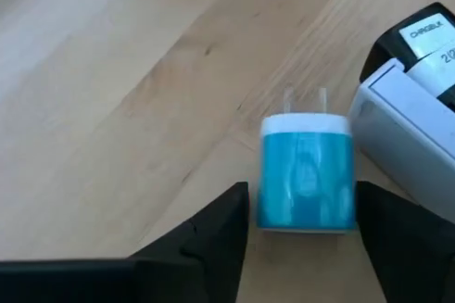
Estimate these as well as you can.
Input: To widen the gap between the blue plug charger and the white adapter by nudging only the white adapter, which side of the white adapter do you touch, right or left, in the camera's view?
Output: left
Input: Put a dot at the midpoint of the white adapter and the blue plug charger: is the blue plug charger to the dot's right or left?
Output: left
